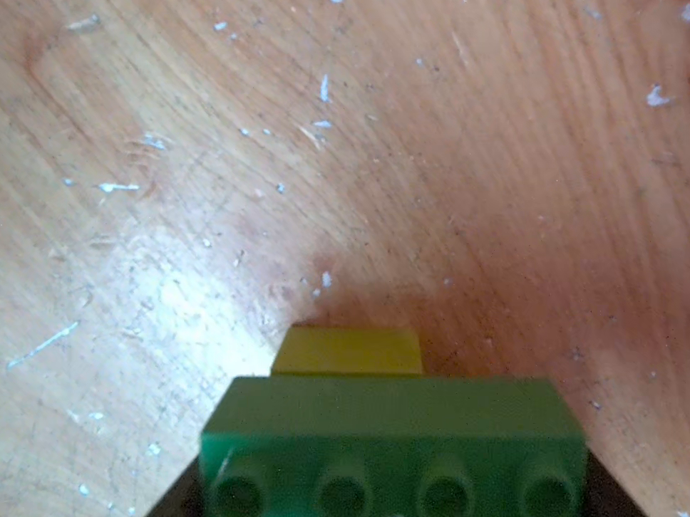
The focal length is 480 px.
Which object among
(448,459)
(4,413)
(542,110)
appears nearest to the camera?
(448,459)

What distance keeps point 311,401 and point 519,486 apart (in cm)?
3.4

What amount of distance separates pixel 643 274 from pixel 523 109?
1.90 inches

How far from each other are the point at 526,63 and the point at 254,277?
0.263 ft

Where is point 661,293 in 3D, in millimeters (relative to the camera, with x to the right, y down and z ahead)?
(78, 8, 112)

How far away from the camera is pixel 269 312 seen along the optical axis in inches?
4.91

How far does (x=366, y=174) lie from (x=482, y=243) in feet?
0.105

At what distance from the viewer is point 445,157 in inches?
4.30

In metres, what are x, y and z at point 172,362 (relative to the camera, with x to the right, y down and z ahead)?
(-0.043, 0.024, 0.132)

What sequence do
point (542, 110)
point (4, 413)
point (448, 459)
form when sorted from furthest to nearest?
point (4, 413)
point (542, 110)
point (448, 459)

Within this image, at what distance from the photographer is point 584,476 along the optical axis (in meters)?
0.074

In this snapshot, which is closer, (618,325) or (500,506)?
(500,506)

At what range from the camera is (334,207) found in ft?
0.379

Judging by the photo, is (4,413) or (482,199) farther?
(4,413)

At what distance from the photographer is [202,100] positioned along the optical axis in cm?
11.2

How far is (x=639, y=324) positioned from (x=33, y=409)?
157 millimetres

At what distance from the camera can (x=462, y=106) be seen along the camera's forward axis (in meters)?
0.106

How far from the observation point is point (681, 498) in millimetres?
126

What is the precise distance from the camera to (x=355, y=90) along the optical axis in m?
0.108

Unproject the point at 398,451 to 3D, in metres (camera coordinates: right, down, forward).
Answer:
(0.008, 0.026, 0.074)

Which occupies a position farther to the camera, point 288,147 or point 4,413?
point 4,413

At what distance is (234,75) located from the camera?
0.110 meters

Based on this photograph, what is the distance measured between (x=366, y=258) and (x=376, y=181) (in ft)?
0.059
